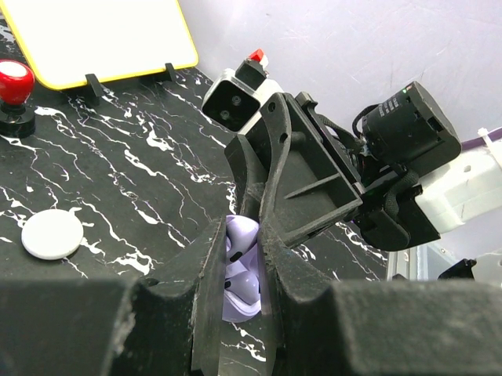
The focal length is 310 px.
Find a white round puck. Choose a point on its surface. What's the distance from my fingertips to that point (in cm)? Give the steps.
Where the fingertips would meet: at (241, 229), depth ≈ 14.9 cm
White round puck: at (52, 233), depth ≈ 28.0 cm
Forward = object depth - fingertip depth = 28.0 - 14.9 = 13.1 cm
Right of the fingertips ≈ -17.5 cm
Down from the fingertips ≈ 2.1 cm
Straight-line distance = √(forward² + right² + down²) = √(13.1² + (-17.5)² + 2.1²) = 22.0 cm
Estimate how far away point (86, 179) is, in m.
0.350
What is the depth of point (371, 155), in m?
0.281
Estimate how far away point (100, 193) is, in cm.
34.7
